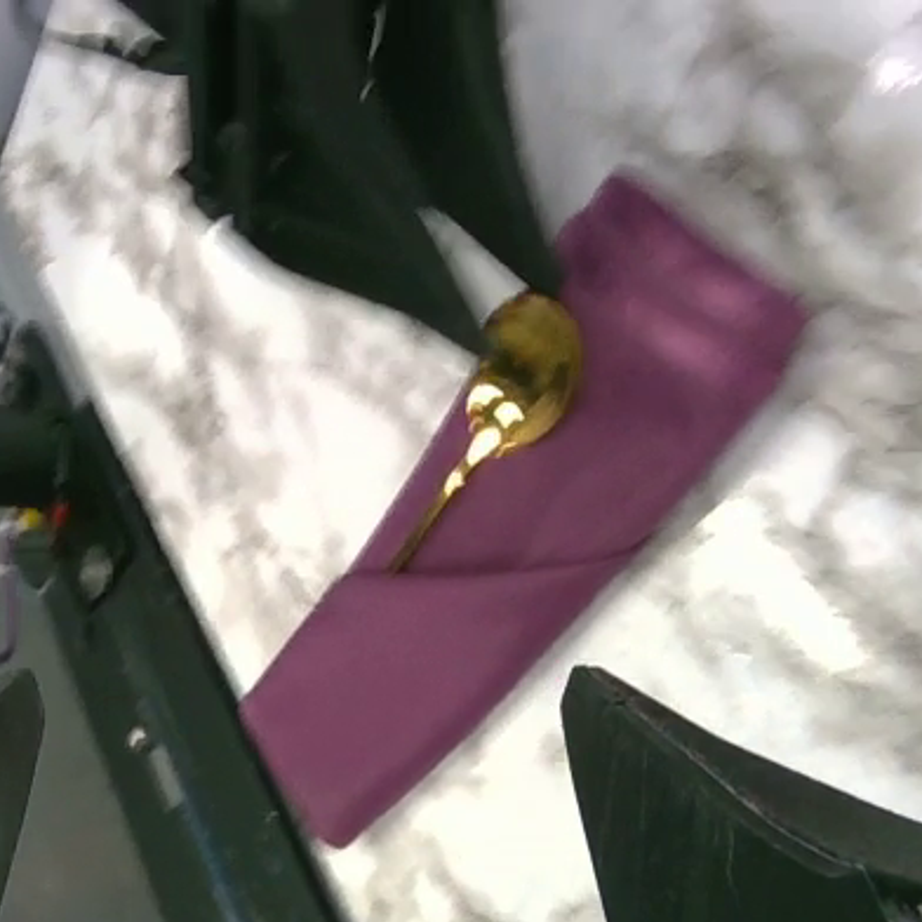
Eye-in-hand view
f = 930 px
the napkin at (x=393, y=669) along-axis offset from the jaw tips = 12 cm
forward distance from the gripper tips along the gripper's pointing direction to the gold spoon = 16 cm
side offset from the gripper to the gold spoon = Right 7 cm
